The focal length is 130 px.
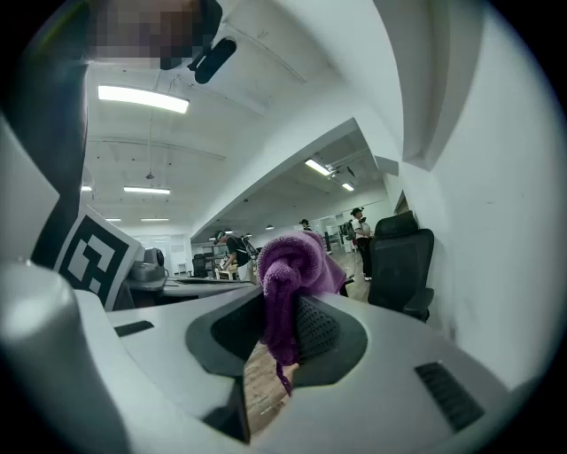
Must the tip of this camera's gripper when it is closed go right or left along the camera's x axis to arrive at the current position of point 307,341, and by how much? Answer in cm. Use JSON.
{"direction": "right", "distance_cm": 2.6}

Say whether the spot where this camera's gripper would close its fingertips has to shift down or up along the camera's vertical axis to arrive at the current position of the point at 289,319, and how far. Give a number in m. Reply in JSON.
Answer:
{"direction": "down", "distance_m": 0.022}

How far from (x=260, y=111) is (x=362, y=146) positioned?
2616 mm

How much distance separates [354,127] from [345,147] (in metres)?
2.172

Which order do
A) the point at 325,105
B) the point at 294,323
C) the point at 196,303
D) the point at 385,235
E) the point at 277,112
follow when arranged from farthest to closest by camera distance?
1. the point at 277,112
2. the point at 325,105
3. the point at 385,235
4. the point at 294,323
5. the point at 196,303

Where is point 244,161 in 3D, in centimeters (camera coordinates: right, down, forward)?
(-68.8, -116.0, 239.4)

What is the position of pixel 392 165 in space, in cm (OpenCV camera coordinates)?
(93.0, -46.9, 86.0)

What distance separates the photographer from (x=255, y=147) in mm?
2149

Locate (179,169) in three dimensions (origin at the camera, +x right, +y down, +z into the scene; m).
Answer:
(-2.788, -1.438, 3.010)

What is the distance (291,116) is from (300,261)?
208.7 cm

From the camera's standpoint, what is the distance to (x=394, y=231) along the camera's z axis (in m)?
0.855

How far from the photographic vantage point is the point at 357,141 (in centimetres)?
270.1

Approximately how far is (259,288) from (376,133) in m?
1.359

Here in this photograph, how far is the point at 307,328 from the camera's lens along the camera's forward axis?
7.6 centimetres

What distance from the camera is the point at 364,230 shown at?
8.134 ft

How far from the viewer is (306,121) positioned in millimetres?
1405

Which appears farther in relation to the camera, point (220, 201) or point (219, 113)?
point (220, 201)

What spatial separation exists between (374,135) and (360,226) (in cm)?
208.6

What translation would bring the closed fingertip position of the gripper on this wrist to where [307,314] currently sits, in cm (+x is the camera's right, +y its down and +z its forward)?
(2.5, 0.8, -2.9)

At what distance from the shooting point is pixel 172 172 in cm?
302.3

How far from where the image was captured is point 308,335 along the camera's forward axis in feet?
0.242

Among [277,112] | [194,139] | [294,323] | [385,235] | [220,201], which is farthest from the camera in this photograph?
[220,201]

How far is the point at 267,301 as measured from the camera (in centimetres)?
9.0

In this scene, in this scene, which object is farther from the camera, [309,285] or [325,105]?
[325,105]

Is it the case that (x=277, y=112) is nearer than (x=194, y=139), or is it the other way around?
(x=277, y=112)

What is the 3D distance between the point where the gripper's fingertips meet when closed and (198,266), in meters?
4.915

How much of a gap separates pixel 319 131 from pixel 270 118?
103.4 cm
